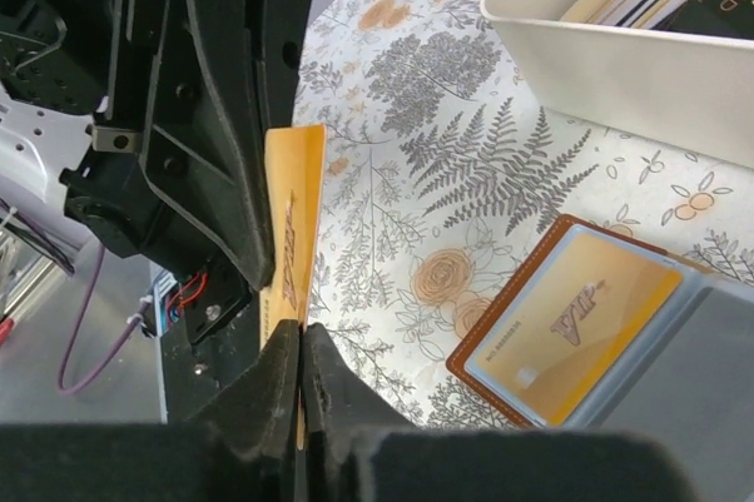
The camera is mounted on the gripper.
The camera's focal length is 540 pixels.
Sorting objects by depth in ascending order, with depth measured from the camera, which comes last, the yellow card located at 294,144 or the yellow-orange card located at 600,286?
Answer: The yellow-orange card
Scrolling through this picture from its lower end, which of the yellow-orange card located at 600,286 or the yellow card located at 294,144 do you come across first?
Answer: The yellow-orange card
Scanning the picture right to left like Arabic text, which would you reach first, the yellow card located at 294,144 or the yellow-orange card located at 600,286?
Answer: The yellow-orange card
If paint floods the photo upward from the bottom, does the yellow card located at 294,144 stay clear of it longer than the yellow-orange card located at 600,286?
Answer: Yes
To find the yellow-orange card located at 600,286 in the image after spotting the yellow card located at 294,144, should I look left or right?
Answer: Right
